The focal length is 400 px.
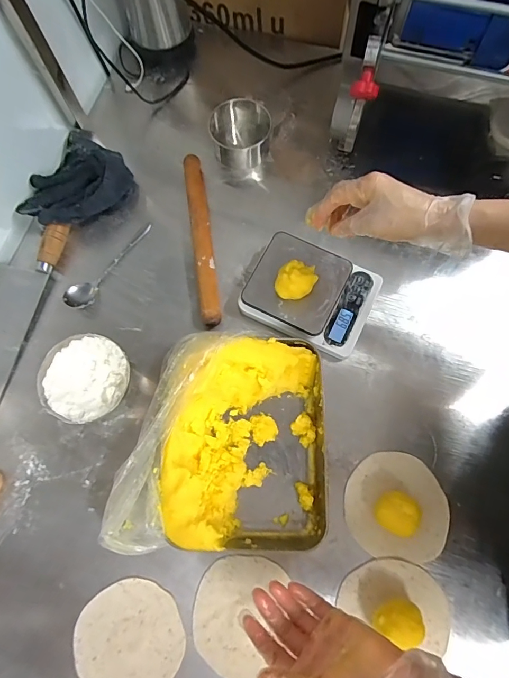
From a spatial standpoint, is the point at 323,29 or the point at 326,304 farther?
the point at 323,29

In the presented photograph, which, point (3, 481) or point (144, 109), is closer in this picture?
point (3, 481)

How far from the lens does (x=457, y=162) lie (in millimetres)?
695

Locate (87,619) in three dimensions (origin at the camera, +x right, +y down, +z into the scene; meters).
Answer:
(-0.200, 0.335, 0.476)

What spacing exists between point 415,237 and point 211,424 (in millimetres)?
336

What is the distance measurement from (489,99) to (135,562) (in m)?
0.90

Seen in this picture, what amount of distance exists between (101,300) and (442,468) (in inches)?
20.76

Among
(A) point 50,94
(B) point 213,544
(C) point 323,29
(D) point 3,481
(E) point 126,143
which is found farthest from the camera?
(E) point 126,143

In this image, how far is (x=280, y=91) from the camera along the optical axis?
69.4cm

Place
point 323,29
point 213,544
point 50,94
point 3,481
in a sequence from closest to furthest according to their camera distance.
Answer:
point 213,544, point 3,481, point 50,94, point 323,29

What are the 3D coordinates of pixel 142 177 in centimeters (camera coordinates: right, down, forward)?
(-23.5, -34.0, 84.0)

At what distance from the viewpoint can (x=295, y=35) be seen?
73.1 cm

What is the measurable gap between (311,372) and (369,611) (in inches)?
11.17

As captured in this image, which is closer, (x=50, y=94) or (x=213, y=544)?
(x=213, y=544)

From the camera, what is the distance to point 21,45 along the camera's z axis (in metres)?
0.54

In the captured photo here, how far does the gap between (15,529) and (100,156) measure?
21.00 inches

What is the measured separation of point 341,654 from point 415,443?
26.3cm

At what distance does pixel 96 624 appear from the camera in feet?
1.55

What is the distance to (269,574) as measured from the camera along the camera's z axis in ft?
1.59

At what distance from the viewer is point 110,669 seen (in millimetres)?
459

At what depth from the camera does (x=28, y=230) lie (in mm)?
636

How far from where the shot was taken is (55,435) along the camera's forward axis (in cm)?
54.1

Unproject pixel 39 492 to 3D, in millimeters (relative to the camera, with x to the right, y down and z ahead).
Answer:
(-279, 199, 519)
